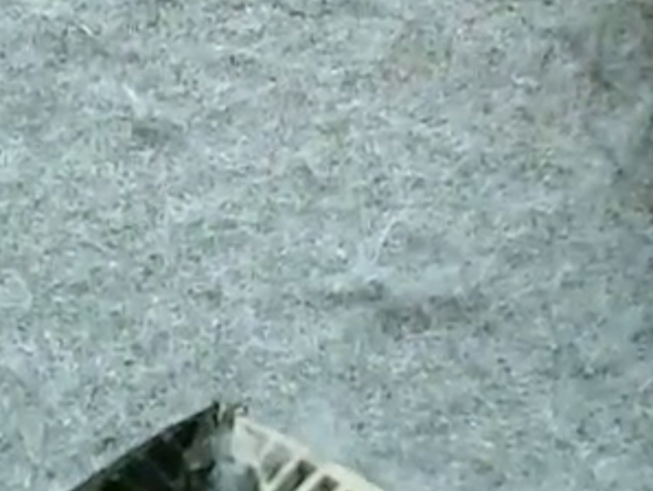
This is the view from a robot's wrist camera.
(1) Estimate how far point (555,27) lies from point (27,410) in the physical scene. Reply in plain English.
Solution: ~4.6 in
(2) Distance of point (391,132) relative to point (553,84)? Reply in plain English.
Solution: I'd say 1.2 in.
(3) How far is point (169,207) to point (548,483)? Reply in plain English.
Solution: approx 3.2 in
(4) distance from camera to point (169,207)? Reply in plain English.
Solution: Roughly 7.1 in from the viewpoint.
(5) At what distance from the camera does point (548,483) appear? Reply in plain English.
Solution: Maybe 6.3 in.
